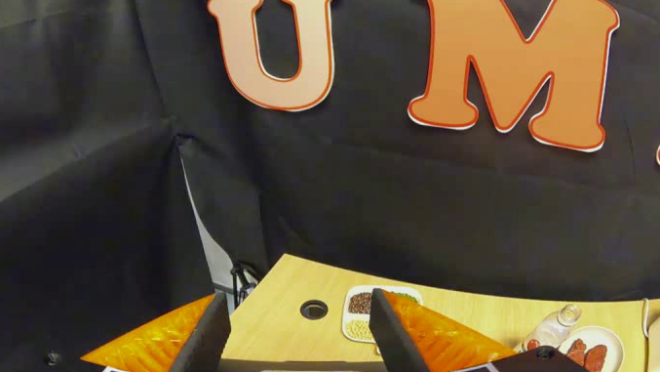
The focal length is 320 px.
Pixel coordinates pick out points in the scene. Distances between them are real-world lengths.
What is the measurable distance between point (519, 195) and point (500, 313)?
296 mm

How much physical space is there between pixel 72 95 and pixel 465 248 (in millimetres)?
951

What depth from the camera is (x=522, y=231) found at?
20.68 inches

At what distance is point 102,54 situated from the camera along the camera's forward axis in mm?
544

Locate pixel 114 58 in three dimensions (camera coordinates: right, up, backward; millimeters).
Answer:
(-532, 363, -579)

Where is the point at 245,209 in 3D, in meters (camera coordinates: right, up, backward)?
(-0.261, -0.084, -0.934)

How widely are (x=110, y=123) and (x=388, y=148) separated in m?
0.65

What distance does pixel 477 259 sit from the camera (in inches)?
23.83

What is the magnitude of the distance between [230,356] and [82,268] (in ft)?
1.51

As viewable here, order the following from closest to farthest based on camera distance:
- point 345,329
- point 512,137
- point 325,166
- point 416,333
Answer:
1. point 416,333
2. point 512,137
3. point 345,329
4. point 325,166

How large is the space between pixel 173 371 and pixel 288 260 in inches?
26.93

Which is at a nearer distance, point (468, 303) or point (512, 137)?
point (512, 137)

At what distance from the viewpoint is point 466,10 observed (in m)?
0.36

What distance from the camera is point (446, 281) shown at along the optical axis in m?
0.68

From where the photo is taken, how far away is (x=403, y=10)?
411 millimetres

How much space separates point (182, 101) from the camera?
28.84 inches

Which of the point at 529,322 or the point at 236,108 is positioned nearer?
the point at 529,322

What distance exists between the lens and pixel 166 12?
1.946ft

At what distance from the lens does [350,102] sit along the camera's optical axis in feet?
1.79

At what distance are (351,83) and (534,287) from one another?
646 mm

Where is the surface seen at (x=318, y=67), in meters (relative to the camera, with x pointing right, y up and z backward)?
(-0.017, 0.245, -0.533)

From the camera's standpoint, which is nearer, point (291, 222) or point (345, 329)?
point (345, 329)

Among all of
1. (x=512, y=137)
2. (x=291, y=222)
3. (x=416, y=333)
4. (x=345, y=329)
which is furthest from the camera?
(x=291, y=222)
